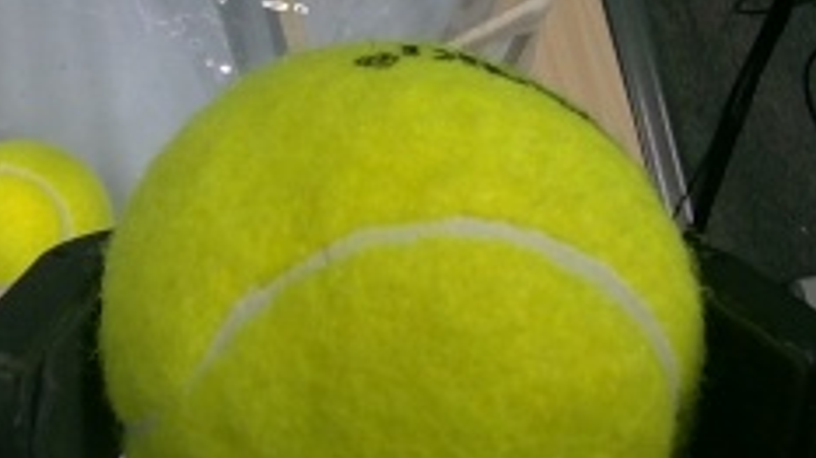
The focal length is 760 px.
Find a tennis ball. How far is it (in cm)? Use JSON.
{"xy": [404, 295], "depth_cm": 6.3}
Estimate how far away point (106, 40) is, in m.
0.363
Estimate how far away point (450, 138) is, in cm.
6.9
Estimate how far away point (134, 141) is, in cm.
35.7
